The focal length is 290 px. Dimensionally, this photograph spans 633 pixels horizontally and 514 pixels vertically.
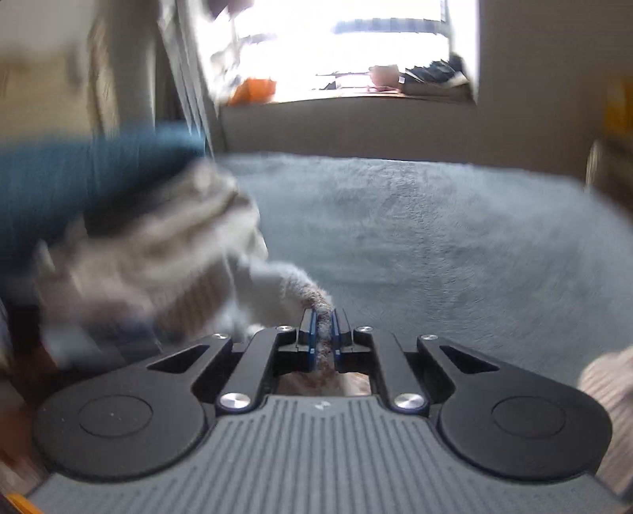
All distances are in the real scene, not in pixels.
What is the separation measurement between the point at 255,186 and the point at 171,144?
387mm

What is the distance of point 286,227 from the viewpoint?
564 mm

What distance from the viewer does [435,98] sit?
51.81 inches

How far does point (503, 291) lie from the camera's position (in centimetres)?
35.2

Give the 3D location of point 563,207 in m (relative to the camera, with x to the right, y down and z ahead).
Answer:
(0.611, -0.119, 0.561)

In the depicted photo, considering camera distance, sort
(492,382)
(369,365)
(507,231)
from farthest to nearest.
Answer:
(507,231) > (369,365) > (492,382)

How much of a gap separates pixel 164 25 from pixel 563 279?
2.119 meters

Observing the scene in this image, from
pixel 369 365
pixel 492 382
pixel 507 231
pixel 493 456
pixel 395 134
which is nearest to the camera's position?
pixel 493 456

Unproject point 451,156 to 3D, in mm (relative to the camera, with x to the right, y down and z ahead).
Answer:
(654, -501, 1356)

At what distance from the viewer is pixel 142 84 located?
1292 mm

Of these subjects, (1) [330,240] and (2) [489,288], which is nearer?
(2) [489,288]

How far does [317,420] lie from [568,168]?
178.9cm

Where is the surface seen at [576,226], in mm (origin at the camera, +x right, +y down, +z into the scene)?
(566, -62, 478)

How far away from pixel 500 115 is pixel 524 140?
0.611 feet

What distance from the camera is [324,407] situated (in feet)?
0.214

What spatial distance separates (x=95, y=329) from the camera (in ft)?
1.002

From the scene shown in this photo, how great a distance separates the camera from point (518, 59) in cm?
100.1

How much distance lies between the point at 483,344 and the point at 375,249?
9.34 inches

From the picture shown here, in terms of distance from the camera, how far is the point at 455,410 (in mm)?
59

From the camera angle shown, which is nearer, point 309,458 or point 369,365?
point 309,458

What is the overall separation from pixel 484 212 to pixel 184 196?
0.683m

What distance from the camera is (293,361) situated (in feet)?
0.325

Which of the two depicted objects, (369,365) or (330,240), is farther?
(330,240)
